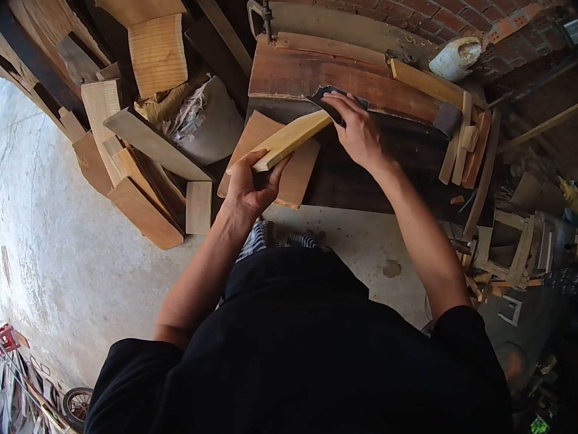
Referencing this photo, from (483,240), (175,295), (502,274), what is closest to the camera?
(175,295)

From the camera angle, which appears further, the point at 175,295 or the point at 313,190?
the point at 313,190

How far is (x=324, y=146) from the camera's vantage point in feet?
1.86

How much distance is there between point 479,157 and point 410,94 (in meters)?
0.31

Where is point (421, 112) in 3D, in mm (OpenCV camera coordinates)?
(397, -318, 569)

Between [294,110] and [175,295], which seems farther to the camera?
[294,110]

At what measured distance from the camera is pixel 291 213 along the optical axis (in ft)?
4.30

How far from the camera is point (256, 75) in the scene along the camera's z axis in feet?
1.76

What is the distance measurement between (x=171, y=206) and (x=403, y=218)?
1145 millimetres

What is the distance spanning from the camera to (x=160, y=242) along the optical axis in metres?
1.16

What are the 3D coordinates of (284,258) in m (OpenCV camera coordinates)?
(-0.008, 0.071, 0.402)

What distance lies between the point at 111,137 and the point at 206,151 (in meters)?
0.47

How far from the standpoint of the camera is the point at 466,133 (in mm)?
536

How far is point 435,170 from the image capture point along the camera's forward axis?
0.60 meters

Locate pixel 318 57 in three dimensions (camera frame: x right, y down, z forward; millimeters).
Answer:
(83, -449, 539)

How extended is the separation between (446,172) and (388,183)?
16.24 inches

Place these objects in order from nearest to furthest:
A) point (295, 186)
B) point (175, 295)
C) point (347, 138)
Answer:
point (175, 295) < point (347, 138) < point (295, 186)

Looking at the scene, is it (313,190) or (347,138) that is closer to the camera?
(347,138)

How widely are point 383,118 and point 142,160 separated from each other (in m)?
1.00

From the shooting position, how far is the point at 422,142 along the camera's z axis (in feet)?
1.92

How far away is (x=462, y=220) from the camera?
2.039ft

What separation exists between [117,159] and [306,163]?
2.913 ft

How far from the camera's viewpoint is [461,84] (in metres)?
0.61
